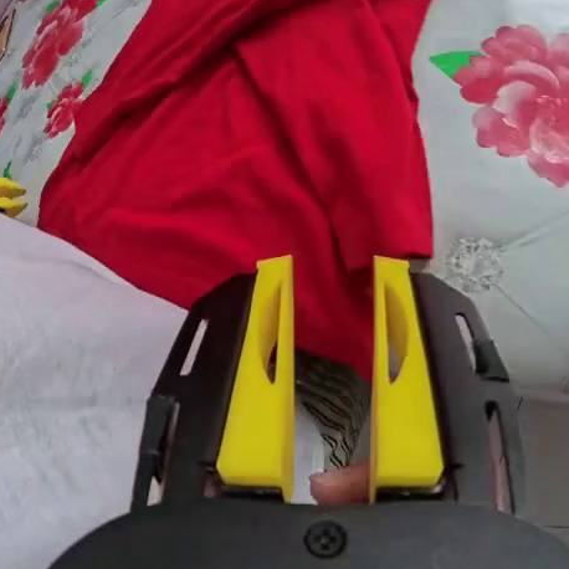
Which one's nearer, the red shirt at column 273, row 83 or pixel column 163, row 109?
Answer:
the red shirt at column 273, row 83
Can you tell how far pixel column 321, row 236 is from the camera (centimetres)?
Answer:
roughly 22.1 cm
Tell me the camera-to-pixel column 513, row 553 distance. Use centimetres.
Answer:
roughly 3.8 cm
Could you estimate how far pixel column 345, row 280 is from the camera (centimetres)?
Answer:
roughly 21.9 cm
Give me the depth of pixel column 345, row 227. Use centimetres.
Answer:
roughly 21.6 cm
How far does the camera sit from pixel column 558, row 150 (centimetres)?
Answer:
roughly 17.9 cm
